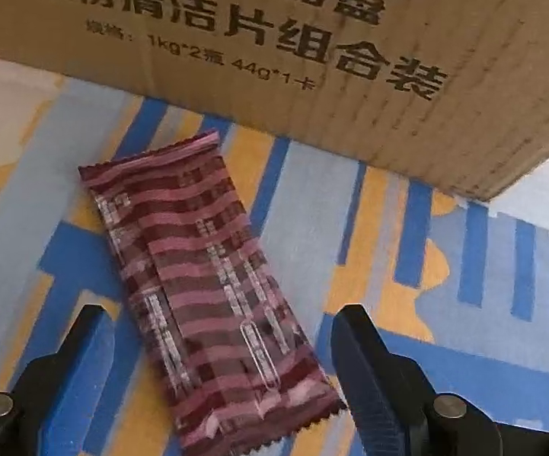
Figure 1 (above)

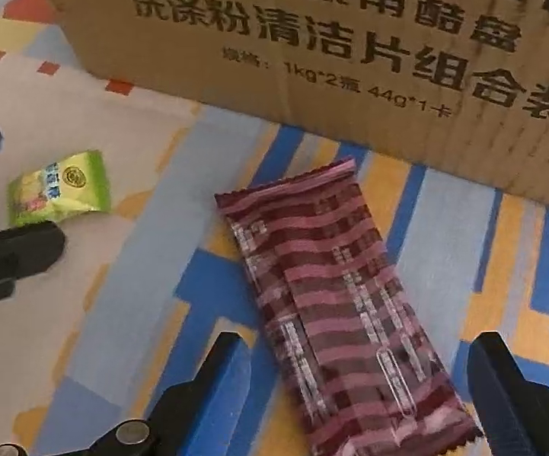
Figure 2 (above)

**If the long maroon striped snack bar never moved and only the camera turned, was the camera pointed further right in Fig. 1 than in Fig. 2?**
yes

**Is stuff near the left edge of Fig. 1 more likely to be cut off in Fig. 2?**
no

